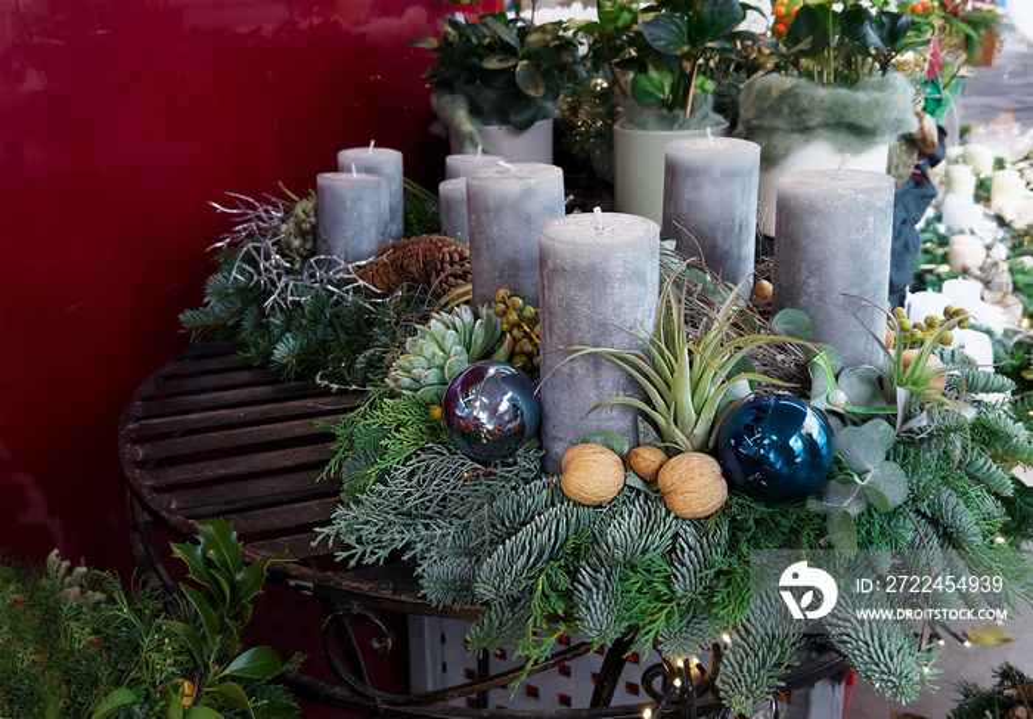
* **Distance (the tall gray candle near <593, 316>, the pine cone near <416, 265>):** 289mm.
* **further back: the pine cone near <416, 265> or the tall gray candle near <593, 316>:** The pine cone.
* **range the fir branch near <529, 551> to the shiny teal ornament near <775, 448>:** 148mm.
* **the shiny teal ornament near <775, 448> z distance from camera:** 776mm.
* **width of the shiny teal ornament near <775, 448> in scene:** 61mm.
* **the air plant near <688, 369> span across:** 129mm.
